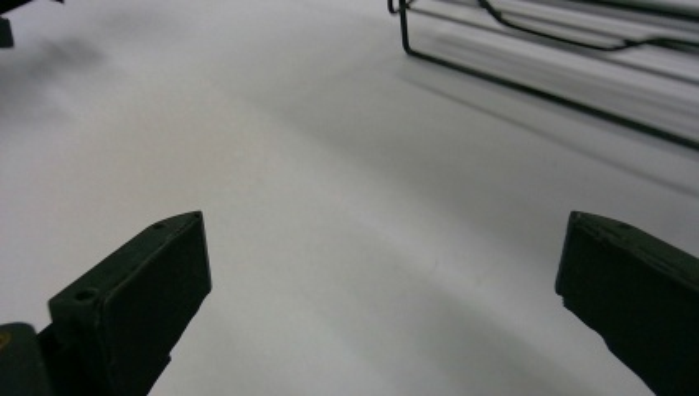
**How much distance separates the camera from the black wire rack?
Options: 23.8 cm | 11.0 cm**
23.8 cm

